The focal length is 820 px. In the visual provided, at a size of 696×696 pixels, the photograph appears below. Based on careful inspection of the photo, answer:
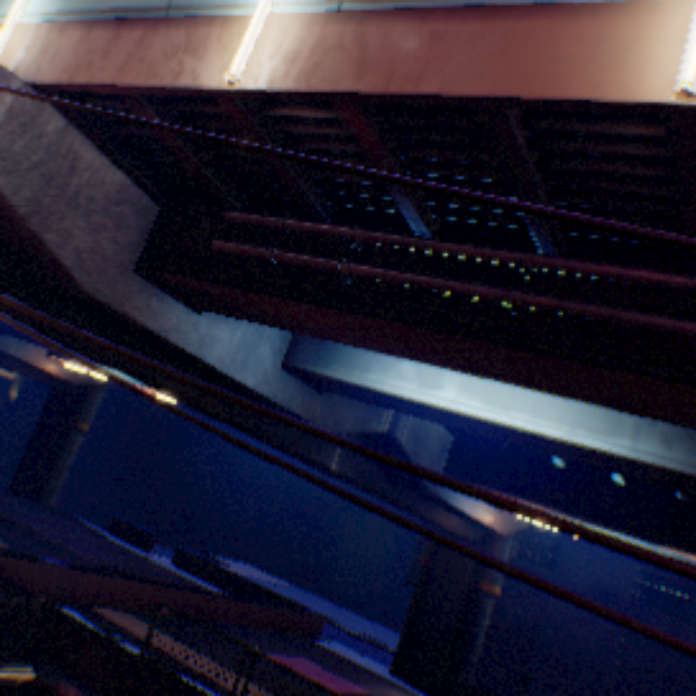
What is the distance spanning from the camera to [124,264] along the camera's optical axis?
1376 centimetres

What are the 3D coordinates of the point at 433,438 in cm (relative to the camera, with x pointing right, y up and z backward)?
(256, -266, -2710)

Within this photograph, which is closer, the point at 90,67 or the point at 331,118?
the point at 331,118

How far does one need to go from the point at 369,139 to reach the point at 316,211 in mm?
2654

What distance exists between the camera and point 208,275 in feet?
43.5

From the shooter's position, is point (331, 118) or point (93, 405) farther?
point (93, 405)

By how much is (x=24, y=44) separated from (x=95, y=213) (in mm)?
2883

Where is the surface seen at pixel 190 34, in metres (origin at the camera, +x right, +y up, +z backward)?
(-2.10, 4.17, -10.20)

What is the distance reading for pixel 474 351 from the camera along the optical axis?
1166 cm

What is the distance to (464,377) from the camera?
661 inches

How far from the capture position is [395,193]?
34.9 ft

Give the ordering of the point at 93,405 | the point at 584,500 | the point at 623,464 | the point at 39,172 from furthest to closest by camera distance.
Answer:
the point at 93,405 → the point at 584,500 → the point at 623,464 → the point at 39,172

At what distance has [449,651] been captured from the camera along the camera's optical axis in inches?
1438

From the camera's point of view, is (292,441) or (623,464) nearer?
(623,464)

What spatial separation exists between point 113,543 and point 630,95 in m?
39.4

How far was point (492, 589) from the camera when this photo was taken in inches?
1459

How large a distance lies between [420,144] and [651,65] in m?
3.24

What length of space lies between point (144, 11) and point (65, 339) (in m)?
6.91

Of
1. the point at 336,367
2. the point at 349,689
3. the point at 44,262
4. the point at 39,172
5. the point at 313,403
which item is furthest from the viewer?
the point at 349,689

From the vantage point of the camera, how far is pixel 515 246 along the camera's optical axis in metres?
11.2

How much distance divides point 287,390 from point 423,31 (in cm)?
1159

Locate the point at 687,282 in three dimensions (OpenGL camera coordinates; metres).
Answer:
(3.82, 0.83, -9.78)

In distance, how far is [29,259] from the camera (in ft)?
42.9
